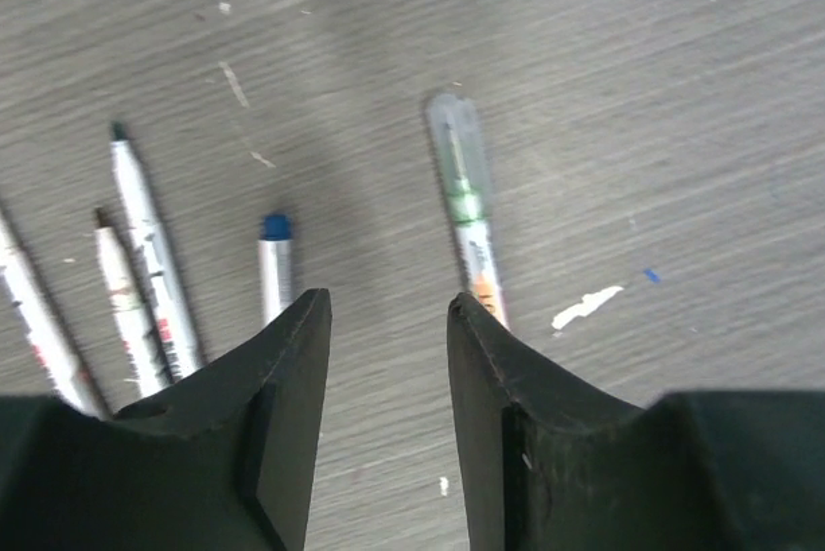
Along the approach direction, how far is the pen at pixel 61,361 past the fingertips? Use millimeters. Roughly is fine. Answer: 13mm
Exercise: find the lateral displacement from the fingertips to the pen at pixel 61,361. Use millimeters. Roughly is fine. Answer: Left by 113mm
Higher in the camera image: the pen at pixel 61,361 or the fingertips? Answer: The fingertips
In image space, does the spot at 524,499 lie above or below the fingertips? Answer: Below
